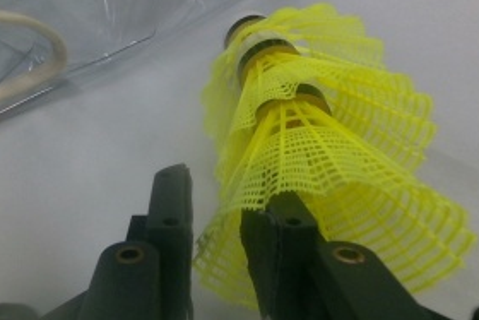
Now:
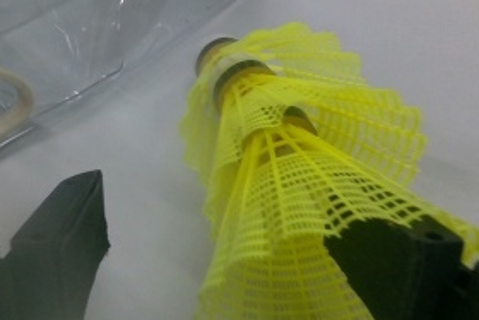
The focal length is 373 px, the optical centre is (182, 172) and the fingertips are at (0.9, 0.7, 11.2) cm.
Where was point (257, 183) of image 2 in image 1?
[264, 150]
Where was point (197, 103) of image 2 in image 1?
[221, 75]
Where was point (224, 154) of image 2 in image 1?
[239, 122]
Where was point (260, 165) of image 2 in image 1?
[270, 135]
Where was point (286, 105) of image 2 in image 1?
[302, 80]
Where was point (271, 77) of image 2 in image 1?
[295, 56]
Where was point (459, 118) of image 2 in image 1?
[474, 118]
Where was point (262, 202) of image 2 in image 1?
[265, 165]
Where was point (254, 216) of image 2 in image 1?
[255, 176]
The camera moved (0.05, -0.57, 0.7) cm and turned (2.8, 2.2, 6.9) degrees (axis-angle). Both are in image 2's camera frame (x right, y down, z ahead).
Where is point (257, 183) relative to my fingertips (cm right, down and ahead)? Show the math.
Same point in image 1: (264, 150)
Lens distortion: small
Without the rotation = (264, 150) rotated by (-2.8, -2.2, -6.9) degrees = (247, 160)
Shift in y = 160 − 183 = -23 px
Pixels from centre = 160 − 172 = -12 px
Depth = (focal length × move down − pixels from centre × move ahead) / shift = (373 × (-0.57) − (-12) × 0.7) / (-23) = (-212.61 − (-8.4)) / (-23) = -204.21 / (-23) = 8.9 cm
Right of the camera = (x − centre x) × depth / focal length = (257 − 182) × 8.9 / 373 = 1.8 cm
Down from the camera = (y − centre y) × depth / focal length = (183 − 172) × 8.9 / 373 = 0.3 cm
Offset = (right, down, depth) − fingertips = (1.8, 0.3, 8.9) − (0.9, 0.7, 11.2) = (0.9, -0.4, -2.3) cm
Is that point where the fingertips would close? maybe
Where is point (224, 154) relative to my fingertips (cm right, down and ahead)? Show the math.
Same point in image 1: (239, 122)
Lens distortion: small, but the point shifts too little to triangulate reliably
Estimated depth ≈ 10.2 cm
Right of the camera = (x − centre x) × depth / focal length = (224 − 182) × 10.2 / 373 = 1.1 cm
Down from the camera = (y − centre y) × depth / focal length = (154 − 172) × 10.2 / 373 = -0.5 cm
Offset = (right, down, depth) − fingertips = (1.1, -0.5, 10.2) − (0.9, 0.7, 11.2) = (0.2, -1.2, -1.0) cm
Is that point where the fingertips would close? maybe
